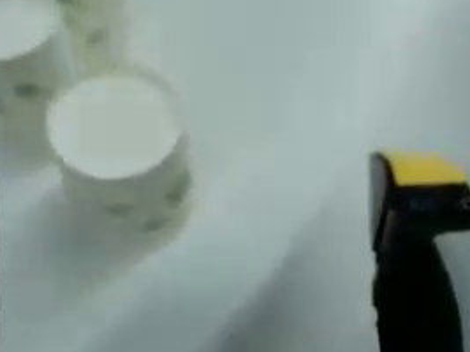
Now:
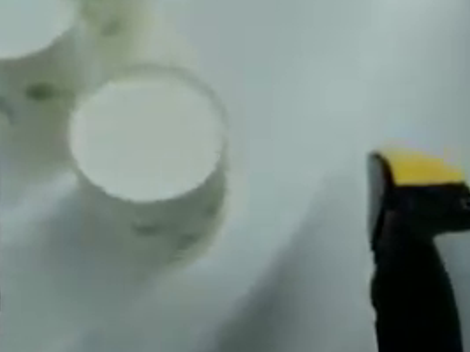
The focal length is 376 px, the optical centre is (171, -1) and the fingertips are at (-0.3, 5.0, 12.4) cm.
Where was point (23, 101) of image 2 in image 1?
[13, 98]
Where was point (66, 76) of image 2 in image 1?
[51, 78]
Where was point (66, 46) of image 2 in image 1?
[53, 52]
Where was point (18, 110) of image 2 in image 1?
[9, 107]
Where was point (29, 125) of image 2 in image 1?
[19, 121]
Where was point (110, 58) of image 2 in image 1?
[93, 63]
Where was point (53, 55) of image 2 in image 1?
[42, 59]
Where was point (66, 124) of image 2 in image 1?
[45, 114]
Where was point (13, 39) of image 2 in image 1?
[6, 42]
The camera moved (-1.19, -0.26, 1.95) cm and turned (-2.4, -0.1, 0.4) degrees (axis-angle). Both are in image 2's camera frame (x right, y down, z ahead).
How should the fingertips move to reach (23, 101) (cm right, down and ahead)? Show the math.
Match in image 1: (13, 98)
Lens distortion: too large to triangulate
Estimated depth ~ 15.0 cm
Right of the camera ~ -6.4 cm
Down from the camera ~ 4.4 cm
Offset = (right, down, depth) - fingertips = (-6.4, 4.4, 15.0) - (-0.3, 5.0, 12.4) = (-6.1, -0.6, 2.6) cm
Between the fingers? no
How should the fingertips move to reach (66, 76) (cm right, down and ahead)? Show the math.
Match in image 1: (51, 78)
Lens distortion: small
Without the rotation = (51, 78) rotated by (2.4, 0.1, -0.4) degrees = (53, 62)
Parallax in y = 62 - 76 = -14 px
Pixels from centre = 62 - (-1) = 63 px
Depth = (focal length * move down - pixels from centre * move ahead) / parallax = (376 * (-0.26) - 63 * 1.95) / (-14) = (-97.76 - 122.85) / (-14) = -220.61 / (-14) = 15.8 cm
Right of the camera ~ -4.6 cm
Down from the camera ~ 3.4 cm
Offset = (right, down, depth) - fingertips = (-4.6, 3.4, 15.8) - (-0.3, 5.0, 12.4) = (-4.3, -1.6, 3.4) cm
Between the fingers? no
